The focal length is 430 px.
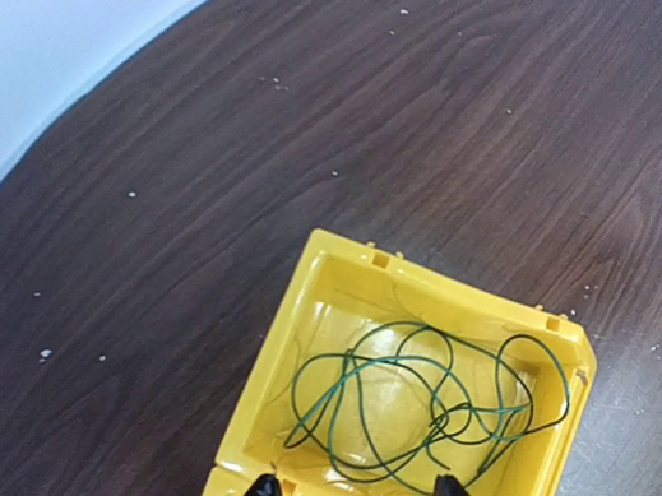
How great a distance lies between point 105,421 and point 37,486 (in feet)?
0.29

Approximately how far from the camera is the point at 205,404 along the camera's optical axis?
254mm

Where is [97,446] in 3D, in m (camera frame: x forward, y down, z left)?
(0.247, 0.135, 0.165)

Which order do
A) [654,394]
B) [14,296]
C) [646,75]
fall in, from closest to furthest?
[654,394], [14,296], [646,75]

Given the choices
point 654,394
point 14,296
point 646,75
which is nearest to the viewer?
point 654,394

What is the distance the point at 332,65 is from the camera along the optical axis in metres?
0.33

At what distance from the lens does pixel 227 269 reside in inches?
11.08

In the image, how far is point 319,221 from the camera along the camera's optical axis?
0.945 ft

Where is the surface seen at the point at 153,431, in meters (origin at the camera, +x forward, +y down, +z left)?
(0.249, 0.119, 0.119)

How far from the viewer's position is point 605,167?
291mm

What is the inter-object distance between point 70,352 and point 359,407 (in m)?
0.21

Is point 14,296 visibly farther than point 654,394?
Yes

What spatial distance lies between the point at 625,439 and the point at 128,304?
1.186ft

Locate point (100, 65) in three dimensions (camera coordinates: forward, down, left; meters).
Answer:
(0.355, -0.180, 0.226)

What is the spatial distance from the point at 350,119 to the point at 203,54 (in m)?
0.15

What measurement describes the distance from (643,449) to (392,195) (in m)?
0.26

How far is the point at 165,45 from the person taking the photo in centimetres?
35.4

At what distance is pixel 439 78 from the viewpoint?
32.2cm

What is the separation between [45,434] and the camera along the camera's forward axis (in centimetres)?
25.0

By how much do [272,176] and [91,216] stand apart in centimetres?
14.9

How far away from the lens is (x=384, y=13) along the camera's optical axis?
0.35 m

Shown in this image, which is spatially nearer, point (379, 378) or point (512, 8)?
point (379, 378)

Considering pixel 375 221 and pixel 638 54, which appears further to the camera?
pixel 638 54
